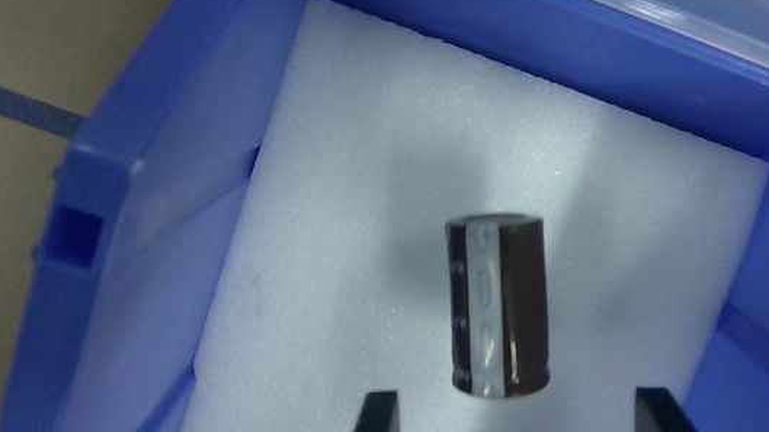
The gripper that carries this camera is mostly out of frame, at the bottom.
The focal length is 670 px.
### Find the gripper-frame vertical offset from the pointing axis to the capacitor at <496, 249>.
Up 34 mm

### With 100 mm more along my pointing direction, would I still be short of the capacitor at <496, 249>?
No

